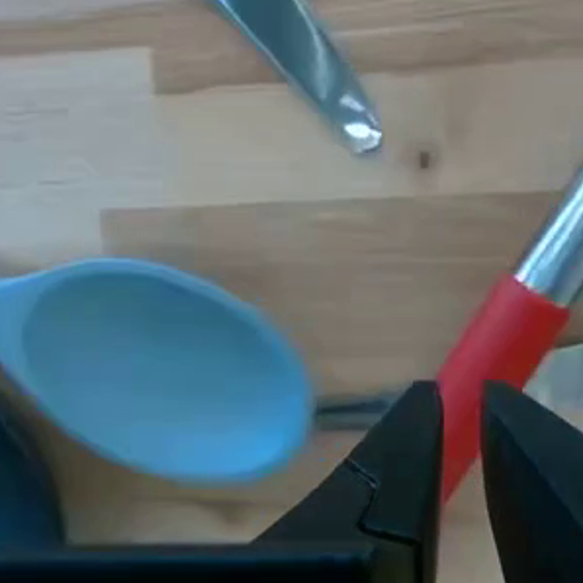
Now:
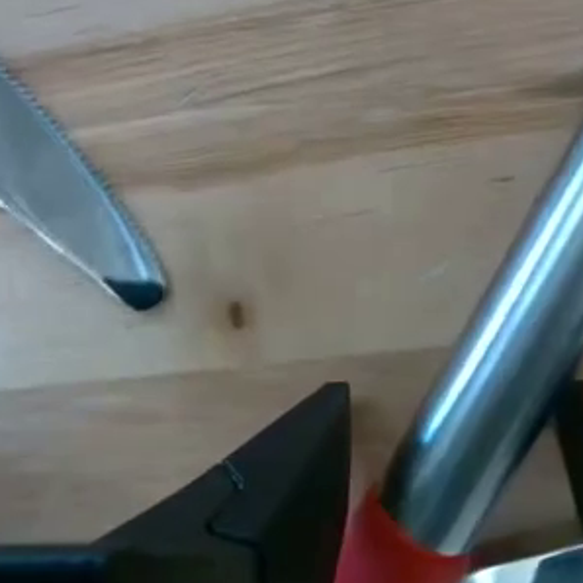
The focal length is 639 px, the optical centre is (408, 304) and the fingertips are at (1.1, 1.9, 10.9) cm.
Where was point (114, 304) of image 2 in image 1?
[344, 148]
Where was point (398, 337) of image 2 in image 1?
[529, 182]
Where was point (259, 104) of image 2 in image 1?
[458, 23]
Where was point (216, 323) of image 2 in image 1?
[410, 165]
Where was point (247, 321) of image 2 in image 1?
[431, 165]
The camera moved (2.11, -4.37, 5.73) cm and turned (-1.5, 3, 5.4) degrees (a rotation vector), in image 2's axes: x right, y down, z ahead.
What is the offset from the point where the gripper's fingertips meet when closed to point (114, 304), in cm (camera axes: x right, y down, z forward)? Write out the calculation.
Same point in image 1: (344, 148)
Lens distortion: small
Corrected for the turn = (344, 148) rotated by (1.5, -3, -5.4) degrees = (294, 137)
Parallax in x = 294 - 114 = 180 px
Pixels from centre = 294 - 408 = -114 px
Depth = (focal length · move right - pixels from centre · move ahead) / parallax = (639 · 2.11 - (-114) · 5.73) / 180 = (1348.29 - (-653.22)) / 180 = 2001.51 / 180 = 11.1 cm
Right of the camera = (x - centre x) · depth / focal length = (114 - 408) · 11.1 / 639 = -5.1 cm
Down from the camera = (y - centre y) · depth / focal length = (304 - 304) · 11.1 / 639 = 0.0 cm
From the fingertips = (right, down, depth) - fingertips = (-5.1, 0.0, 11.1) - (1.1, 1.9, 10.9) = (-6.2, -1.9, 0.2) cm
Is that point where the fingertips would close? no
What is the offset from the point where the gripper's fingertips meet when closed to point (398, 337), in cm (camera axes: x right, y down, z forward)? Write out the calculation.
Same point in image 1: (529, 182)
Lens distortion: small
Corrected for the turn = (529, 182) rotated by (1.5, -3, -5.4) degrees = (483, 156)
Parallax in y = 156 - 337 = -181 px
Pixels from centre = 156 - 304 = -148 px
Depth = (focal length · move down - pixels from centre · move ahead) / parallax = (639 · (-4.37) - (-148) · 5.73) / (-181) = (-2792.43 - (-848.04)) / (-181) = -1944.39 / (-181) = 10.7 cm
Right of the camera = (x - centre x) · depth / focal length = (398 - 408) · 10.7 / 639 = -0.2 cm
Down from the camera = (y - centre y) · depth / focal length = (337 - 304) · 10.7 / 639 = 0.6 cm
From the fingertips = (right, down, depth) - fingertips = (-0.2, 0.6, 10.7) - (1.1, 1.9, 10.9) = (-1.3, -1.3, -0.2) cm
Is that point where the fingertips would close? maybe
